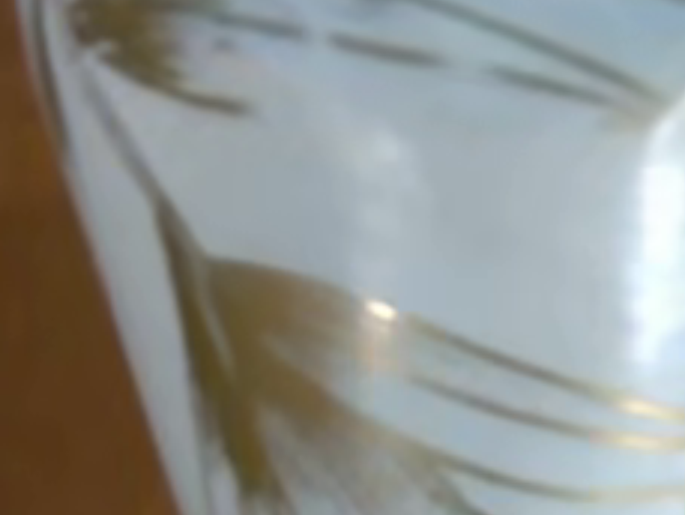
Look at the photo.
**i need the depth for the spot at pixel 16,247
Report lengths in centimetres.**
I'd say 48.0 cm.

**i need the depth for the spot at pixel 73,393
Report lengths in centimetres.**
I'd say 46.4 cm.

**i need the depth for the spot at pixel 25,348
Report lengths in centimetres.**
I'd say 46.7 cm.

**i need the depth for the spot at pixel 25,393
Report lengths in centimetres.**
I'd say 46.2 cm.

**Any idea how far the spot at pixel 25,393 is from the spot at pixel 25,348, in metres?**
I'd say 0.021 m.

